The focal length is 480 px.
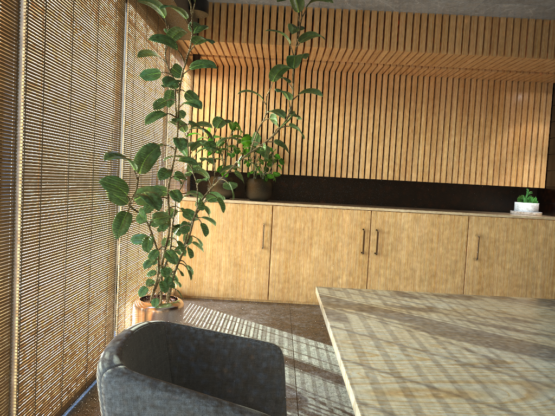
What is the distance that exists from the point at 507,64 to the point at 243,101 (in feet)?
10.8

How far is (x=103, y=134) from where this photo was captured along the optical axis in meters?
3.38

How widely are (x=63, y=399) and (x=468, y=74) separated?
583 cm

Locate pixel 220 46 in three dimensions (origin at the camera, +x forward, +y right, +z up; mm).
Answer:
(5646, -665, 1894)

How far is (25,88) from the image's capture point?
233 cm

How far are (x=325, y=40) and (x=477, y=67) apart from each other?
1946 mm

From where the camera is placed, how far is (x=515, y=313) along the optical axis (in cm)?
240

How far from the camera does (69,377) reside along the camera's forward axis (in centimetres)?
302

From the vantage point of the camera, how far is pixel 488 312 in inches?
94.2

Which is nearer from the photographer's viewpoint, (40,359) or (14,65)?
(14,65)

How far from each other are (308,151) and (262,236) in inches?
56.4

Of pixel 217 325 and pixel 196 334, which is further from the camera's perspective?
pixel 217 325

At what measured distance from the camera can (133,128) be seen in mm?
4031

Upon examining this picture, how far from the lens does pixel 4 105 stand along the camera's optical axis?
2.16 meters

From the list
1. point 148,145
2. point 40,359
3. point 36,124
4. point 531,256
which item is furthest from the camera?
point 531,256

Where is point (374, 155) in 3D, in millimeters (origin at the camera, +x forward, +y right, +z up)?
(6575, 1331, 715)

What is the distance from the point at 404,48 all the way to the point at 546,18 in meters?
1.58

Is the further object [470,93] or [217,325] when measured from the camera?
[470,93]

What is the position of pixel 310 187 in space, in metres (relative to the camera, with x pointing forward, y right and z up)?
(6.80, 0.47, 0.29)

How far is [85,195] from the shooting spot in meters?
3.12

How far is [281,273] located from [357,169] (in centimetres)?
179

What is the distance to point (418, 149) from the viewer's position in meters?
6.57

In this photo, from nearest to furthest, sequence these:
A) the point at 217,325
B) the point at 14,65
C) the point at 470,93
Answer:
the point at 14,65 → the point at 217,325 → the point at 470,93
